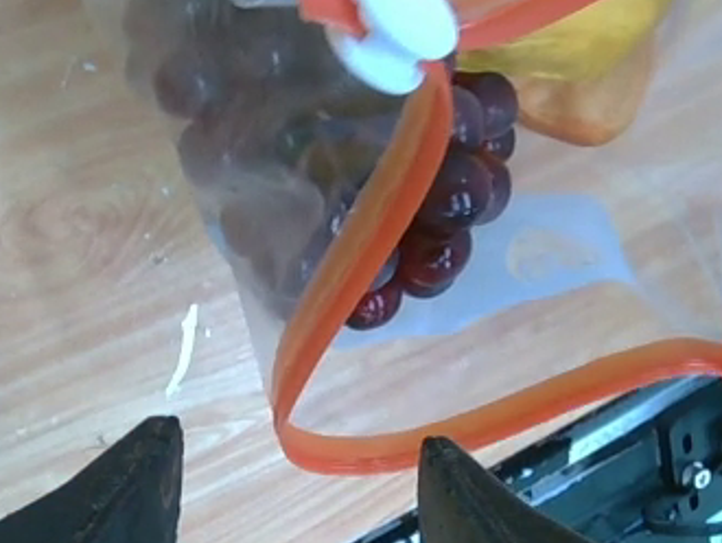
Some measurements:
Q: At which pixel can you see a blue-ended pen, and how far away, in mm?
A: No blue-ended pen in view.
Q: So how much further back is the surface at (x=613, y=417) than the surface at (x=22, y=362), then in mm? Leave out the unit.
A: 139
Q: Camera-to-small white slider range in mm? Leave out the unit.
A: 115
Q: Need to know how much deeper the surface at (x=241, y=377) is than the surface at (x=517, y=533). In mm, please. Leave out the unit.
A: 217
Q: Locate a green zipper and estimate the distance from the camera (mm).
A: Can't see any green zipper.
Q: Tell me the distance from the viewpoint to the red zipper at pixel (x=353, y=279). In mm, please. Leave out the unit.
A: 161
